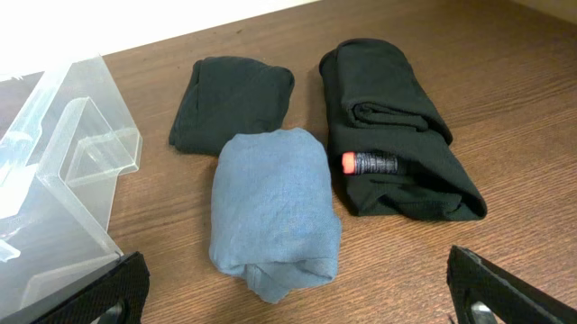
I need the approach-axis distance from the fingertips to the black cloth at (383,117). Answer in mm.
179 millimeters more.
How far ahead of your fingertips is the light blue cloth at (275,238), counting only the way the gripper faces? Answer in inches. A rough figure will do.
About 3 inches.
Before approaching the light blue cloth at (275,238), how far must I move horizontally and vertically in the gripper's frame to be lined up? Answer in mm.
The sideways and vertical offset from the gripper's axis to the light blue cloth at (275,238) is 7 millimeters to the left and 49 millimeters down.
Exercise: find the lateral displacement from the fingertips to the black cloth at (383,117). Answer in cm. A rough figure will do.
8 centimeters to the right to line up with the black cloth at (383,117).
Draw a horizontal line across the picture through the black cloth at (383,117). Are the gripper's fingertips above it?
No.
